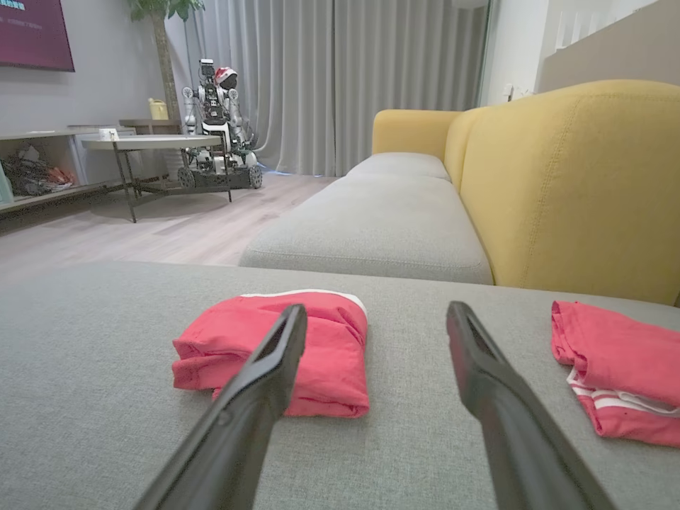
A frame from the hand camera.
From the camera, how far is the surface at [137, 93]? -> approximately 307.2 cm
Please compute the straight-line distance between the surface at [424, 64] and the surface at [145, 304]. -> approximately 356.1 cm
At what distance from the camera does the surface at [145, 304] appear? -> approximately 46.3 cm
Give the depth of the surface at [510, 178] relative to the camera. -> approximately 71.8 cm
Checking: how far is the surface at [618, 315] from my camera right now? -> approximately 36.8 cm
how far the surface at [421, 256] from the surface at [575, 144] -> approximately 33.7 cm
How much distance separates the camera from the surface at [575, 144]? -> approximately 52.9 cm
